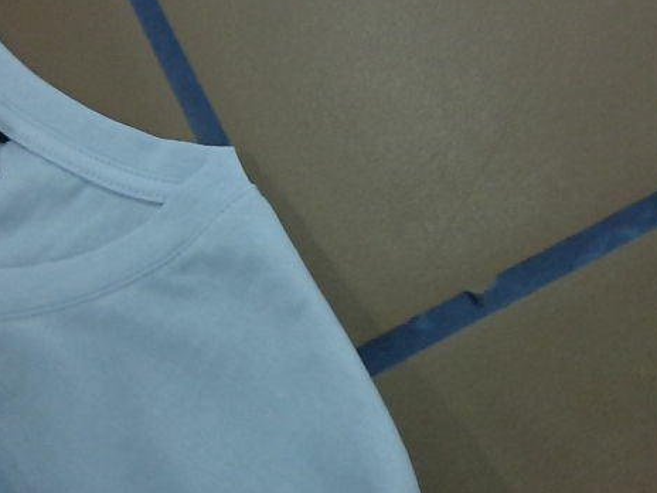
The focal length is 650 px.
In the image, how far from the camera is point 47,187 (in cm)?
23.3

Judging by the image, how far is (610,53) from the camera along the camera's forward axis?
0.23 meters

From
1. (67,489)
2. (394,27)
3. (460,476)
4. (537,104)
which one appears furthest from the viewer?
(394,27)

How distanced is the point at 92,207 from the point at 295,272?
7.7cm

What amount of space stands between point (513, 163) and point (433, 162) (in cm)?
2.6

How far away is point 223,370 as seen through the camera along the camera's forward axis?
0.20 meters

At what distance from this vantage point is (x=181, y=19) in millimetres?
260

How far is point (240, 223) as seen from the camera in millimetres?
211

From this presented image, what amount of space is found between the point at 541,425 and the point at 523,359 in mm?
19

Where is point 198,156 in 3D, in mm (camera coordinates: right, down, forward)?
(-44, -31, 228)

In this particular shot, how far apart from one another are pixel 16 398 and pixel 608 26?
0.24 meters

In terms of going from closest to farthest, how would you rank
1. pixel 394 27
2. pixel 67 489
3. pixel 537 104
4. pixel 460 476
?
pixel 460 476, pixel 67 489, pixel 537 104, pixel 394 27

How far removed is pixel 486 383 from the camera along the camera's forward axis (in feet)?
0.61

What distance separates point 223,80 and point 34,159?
7.3 cm

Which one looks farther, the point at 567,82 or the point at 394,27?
the point at 394,27

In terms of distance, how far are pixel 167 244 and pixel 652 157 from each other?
0.16m

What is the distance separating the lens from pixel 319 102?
23.5cm

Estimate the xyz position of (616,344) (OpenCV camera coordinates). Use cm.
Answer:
(8.3, 2.8, 18.4)

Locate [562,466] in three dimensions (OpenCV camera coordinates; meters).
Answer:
(0.063, 0.060, 0.173)

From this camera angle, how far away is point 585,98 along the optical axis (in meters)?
0.22

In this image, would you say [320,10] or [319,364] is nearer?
[319,364]

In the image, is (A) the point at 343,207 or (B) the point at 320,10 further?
(B) the point at 320,10

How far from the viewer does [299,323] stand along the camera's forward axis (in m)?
0.20
